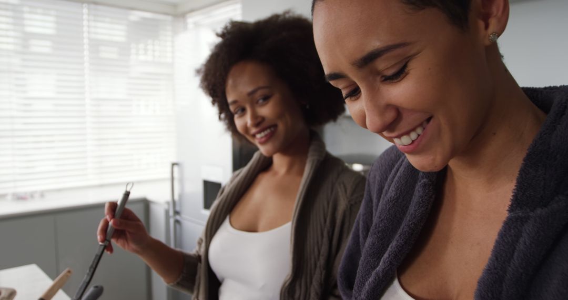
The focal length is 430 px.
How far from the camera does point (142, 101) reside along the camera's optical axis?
10.9 ft

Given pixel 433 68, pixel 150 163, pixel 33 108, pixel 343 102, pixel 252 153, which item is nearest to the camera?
pixel 433 68

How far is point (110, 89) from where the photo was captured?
315 cm

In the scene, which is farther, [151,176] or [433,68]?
[151,176]

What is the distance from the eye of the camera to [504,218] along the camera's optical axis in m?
0.60

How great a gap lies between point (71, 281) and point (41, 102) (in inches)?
46.3

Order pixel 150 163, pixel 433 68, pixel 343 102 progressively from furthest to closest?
pixel 150 163, pixel 343 102, pixel 433 68

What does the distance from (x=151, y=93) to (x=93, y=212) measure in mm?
1095

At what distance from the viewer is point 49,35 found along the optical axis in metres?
2.87

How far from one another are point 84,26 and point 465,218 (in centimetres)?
305

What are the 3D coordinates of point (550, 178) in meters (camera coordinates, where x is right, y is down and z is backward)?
(0.33, 0.03, -0.53)

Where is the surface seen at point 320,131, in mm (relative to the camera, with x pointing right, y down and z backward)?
(207, -103, -2443)

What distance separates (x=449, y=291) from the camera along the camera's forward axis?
2.11ft

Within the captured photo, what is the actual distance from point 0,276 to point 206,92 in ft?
2.88

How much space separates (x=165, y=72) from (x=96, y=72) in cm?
54

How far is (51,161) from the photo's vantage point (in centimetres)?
294

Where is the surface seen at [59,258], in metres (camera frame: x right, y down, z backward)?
(-1.34, 0.65, -2.57)

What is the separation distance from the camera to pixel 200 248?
1.32 metres

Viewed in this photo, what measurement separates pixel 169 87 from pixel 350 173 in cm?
268

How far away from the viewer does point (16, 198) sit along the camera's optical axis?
275cm

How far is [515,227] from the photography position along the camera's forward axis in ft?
1.77

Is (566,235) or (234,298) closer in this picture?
(566,235)
